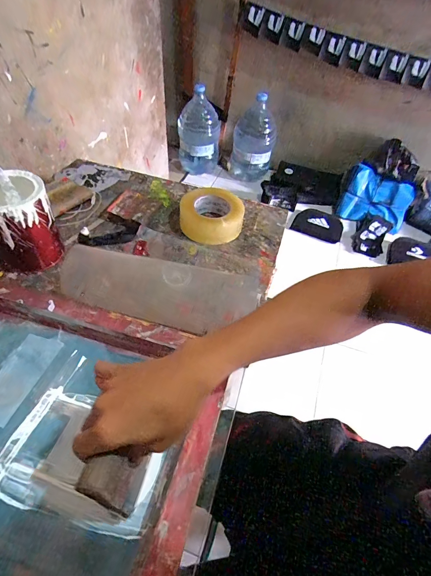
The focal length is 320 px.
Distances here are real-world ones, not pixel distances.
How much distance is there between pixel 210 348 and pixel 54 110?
0.711 m

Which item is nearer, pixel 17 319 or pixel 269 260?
pixel 17 319

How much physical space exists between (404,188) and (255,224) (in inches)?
53.82

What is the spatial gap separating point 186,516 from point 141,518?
58 millimetres

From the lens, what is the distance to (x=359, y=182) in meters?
1.658

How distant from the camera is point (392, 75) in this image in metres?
1.389

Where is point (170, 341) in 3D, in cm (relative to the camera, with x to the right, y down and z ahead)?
(-6.3, 7.4, 44.4)

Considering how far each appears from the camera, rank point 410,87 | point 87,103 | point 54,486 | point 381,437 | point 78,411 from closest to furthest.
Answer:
point 54,486 < point 78,411 < point 87,103 < point 381,437 < point 410,87

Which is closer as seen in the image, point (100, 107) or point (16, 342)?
point (16, 342)

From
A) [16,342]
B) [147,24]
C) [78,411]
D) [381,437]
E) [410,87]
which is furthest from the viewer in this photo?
[410,87]

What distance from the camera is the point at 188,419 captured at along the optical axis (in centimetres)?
27.1

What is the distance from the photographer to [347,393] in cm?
129.4

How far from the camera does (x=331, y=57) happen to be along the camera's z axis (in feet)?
4.729

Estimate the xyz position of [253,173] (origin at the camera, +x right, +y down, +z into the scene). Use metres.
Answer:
(0.226, -0.683, 1.901)

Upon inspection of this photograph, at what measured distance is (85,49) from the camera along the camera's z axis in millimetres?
738

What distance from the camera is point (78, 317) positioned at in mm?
467

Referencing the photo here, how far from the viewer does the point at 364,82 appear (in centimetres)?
137.8

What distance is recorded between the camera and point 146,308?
1.758 feet

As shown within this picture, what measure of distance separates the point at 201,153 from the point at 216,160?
0.106 m

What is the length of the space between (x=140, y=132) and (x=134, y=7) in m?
0.318

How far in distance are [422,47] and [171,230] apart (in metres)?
1.398

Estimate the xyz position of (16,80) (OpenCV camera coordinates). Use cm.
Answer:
(-38.0, -39.5, 60.5)
